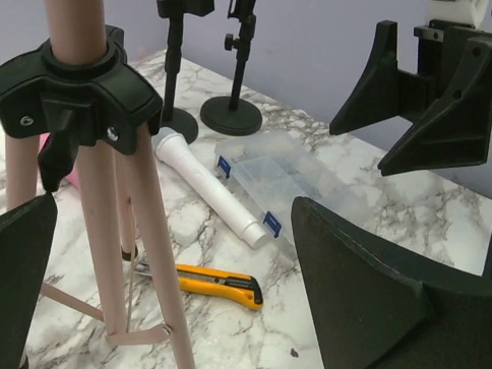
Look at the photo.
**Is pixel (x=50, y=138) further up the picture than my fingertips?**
Yes

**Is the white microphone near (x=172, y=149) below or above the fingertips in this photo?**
Above

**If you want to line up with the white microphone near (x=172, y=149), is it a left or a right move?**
Left

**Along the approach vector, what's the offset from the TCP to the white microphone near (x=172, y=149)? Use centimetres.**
29.9 centimetres

